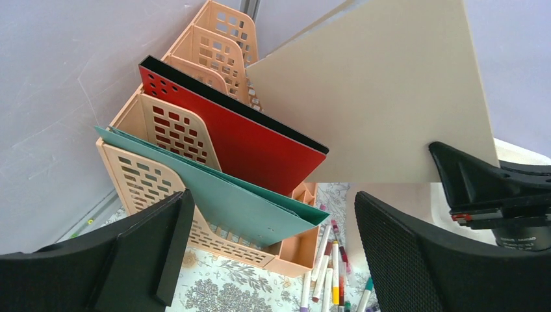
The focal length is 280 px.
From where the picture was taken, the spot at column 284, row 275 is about 21 inches away.
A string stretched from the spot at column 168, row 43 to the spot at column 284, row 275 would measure 18 inches.
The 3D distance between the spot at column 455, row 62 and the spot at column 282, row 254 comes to 17 inches.
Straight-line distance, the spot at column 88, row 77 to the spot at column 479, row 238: 22 inches.
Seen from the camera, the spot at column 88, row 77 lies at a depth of 14 inches.
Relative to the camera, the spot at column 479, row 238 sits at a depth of 15 inches.
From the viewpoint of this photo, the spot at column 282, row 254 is 22 inches away.
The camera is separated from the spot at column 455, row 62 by 11 inches.
